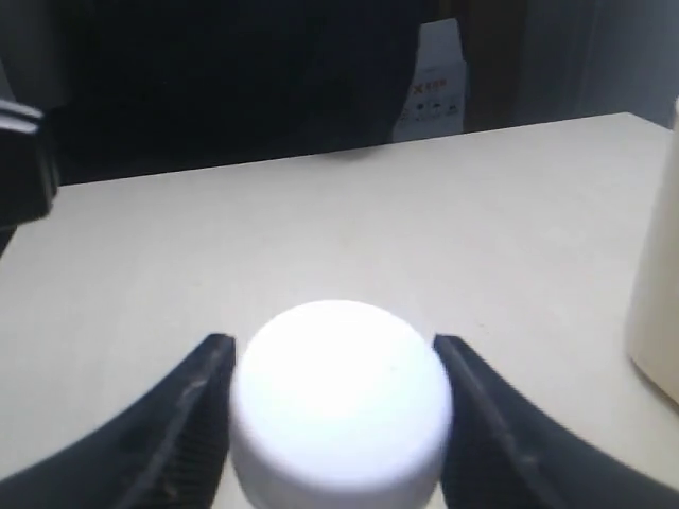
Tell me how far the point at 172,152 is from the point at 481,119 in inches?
42.10

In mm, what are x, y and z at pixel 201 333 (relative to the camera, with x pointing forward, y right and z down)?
(336, -88, 65)

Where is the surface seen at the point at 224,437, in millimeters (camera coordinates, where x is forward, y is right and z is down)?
(104, -22, 41)

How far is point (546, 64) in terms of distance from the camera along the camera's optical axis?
1342 millimetres

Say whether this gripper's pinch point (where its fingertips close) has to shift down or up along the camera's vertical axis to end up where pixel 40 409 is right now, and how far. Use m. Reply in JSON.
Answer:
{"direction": "down", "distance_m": 0.065}

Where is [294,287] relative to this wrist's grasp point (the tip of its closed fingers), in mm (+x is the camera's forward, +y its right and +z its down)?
(254, -31, 8)

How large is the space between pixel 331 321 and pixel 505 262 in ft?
1.021

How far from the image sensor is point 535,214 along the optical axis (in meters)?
0.450

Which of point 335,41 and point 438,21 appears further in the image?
point 438,21

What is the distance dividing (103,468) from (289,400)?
32mm

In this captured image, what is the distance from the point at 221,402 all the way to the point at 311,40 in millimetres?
494

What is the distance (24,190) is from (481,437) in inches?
3.95

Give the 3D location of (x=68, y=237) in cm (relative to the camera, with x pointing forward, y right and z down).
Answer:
(45.1, -23.0, 0.4)

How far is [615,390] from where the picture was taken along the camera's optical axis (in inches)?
11.18

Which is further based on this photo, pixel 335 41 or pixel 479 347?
pixel 335 41

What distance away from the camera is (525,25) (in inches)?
54.10

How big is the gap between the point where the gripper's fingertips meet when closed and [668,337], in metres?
0.217

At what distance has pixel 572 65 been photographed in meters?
1.266

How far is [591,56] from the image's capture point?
3.972 ft

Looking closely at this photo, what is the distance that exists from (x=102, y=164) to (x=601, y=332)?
21.13 inches

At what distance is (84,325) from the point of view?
349mm

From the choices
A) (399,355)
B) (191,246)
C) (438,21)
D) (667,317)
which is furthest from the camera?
(438,21)

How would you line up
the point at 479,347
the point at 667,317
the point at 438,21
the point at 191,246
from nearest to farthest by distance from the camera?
the point at 667,317, the point at 479,347, the point at 191,246, the point at 438,21

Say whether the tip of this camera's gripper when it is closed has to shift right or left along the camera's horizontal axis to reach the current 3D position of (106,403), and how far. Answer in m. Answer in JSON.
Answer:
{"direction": "left", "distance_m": 0.127}

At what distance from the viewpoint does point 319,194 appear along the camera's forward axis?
50.2 cm

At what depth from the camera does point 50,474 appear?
0.211ft
